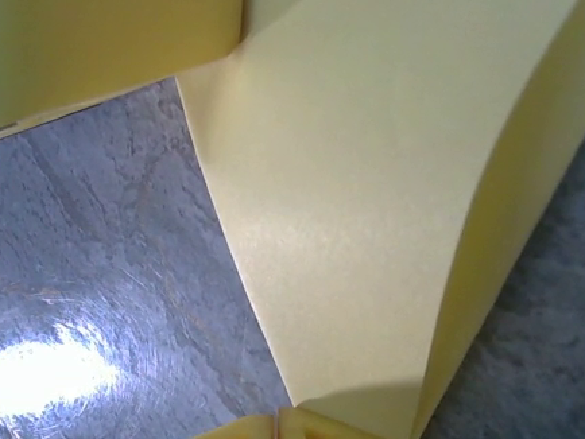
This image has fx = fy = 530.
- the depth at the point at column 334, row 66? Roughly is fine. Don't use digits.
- Sixty-nine millimetres
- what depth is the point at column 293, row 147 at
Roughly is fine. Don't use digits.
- Seventy-six millimetres
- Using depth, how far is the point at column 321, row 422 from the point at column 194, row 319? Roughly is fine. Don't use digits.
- Thirty-four millimetres
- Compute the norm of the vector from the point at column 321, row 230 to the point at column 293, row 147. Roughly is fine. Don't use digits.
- Thirteen millimetres
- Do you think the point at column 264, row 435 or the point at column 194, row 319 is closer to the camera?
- The point at column 264, row 435
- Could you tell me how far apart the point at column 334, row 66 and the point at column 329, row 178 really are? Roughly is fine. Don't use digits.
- Fifteen millimetres
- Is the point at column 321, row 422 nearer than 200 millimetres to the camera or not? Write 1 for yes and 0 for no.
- 1
